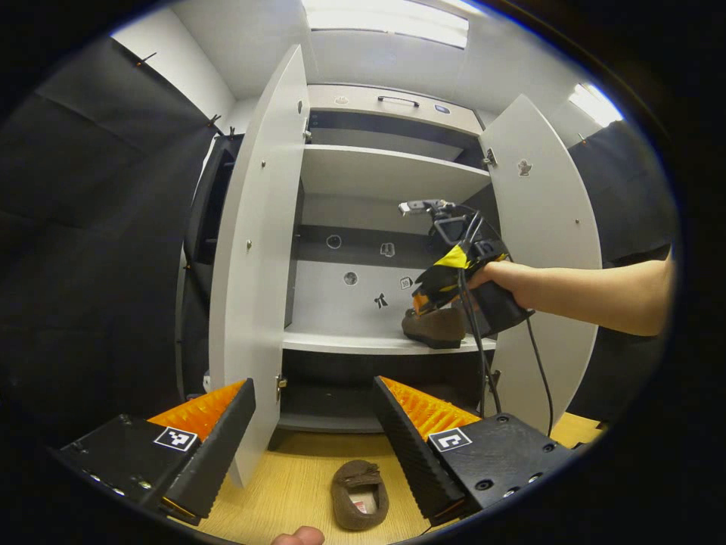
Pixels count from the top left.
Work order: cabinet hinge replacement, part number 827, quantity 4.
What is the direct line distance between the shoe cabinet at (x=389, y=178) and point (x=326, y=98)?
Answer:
32.7 cm
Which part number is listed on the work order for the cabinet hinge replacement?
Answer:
The part number listed is 827.
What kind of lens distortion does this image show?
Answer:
Wide-angle fisheye distortion
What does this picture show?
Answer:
A fisheye view shows a hand-held gripper device placing a brown shoe on a shelf in an open cabinet, with another gripper's jaws in the foreground.
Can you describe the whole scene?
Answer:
A pale cabinet stands with both doors open, and a person's arm reaches in from the right with a black gripper device holding a brown shoe on a shelf. Another brown shoe lies on the light wood-look floor in front, between two black and orange gripper jaws. Black sheeting covers the walls on either side, and bright lights shine overhead.
